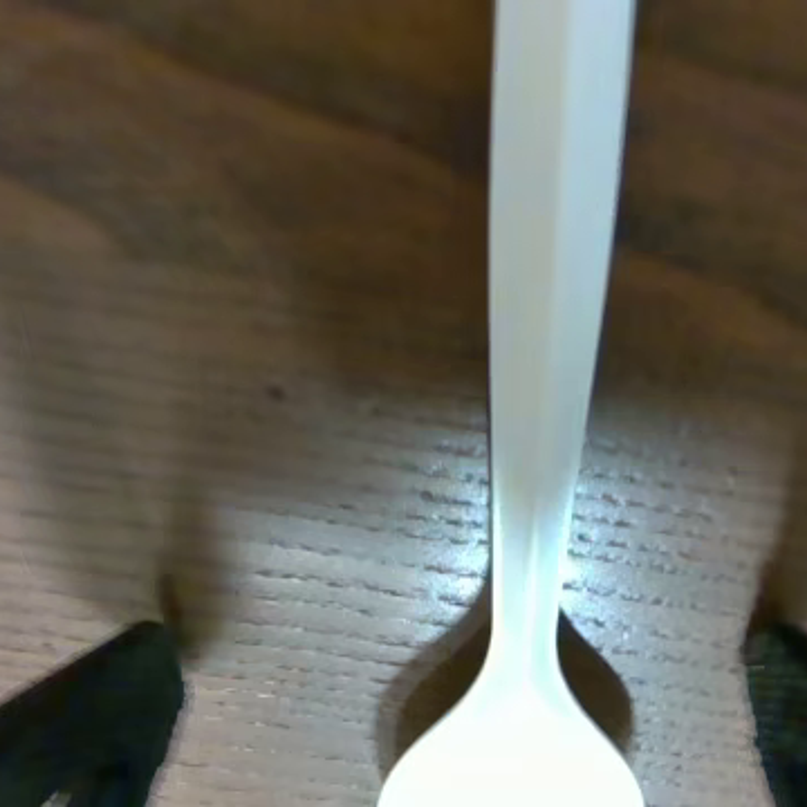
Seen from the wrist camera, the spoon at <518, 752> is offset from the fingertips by 0.009 meters to the right.
